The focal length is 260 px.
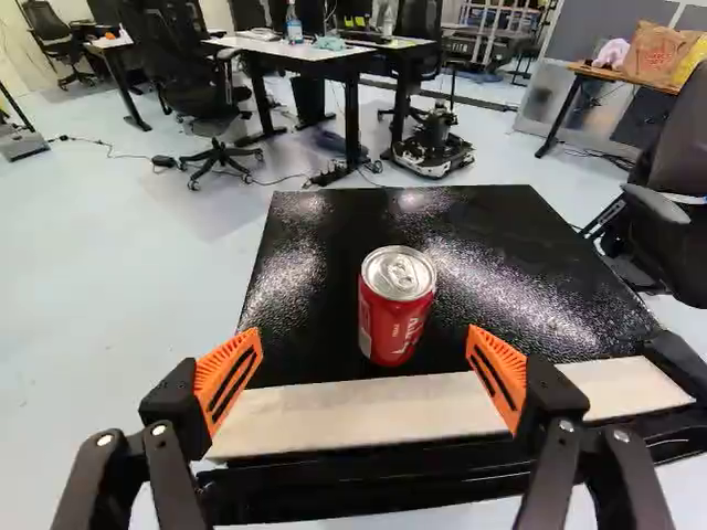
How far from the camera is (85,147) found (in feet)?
8.185

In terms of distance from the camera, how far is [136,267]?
4.661ft

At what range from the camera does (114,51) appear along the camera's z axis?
1955mm

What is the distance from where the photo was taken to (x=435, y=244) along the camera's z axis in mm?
370

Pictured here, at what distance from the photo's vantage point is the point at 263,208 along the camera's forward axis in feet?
6.000

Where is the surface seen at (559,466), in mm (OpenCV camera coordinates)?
(68, 67, 91)

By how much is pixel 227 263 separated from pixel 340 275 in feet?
4.431

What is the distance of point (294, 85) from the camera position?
9.229 feet

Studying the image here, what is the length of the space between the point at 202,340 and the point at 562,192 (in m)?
2.636

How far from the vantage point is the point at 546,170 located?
233.8 centimetres

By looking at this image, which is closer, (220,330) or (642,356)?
(642,356)

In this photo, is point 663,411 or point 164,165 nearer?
point 663,411

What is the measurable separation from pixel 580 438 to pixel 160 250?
1915 millimetres

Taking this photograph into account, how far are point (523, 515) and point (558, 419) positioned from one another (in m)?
0.047

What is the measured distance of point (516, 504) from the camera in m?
0.786

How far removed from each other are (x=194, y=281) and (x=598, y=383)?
1.572 metres

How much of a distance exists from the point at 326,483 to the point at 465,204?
1.372ft

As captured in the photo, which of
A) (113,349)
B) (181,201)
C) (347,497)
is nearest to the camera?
(347,497)

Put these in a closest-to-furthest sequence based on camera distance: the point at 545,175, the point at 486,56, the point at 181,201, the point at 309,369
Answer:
1. the point at 309,369
2. the point at 181,201
3. the point at 545,175
4. the point at 486,56

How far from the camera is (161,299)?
1.278 metres

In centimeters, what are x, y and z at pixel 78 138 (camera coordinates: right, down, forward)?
(-299.1, -143.9, 265.4)

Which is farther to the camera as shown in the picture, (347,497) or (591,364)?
(591,364)

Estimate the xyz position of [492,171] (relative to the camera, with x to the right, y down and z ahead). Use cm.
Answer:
(111.1, -90.9, 229.4)
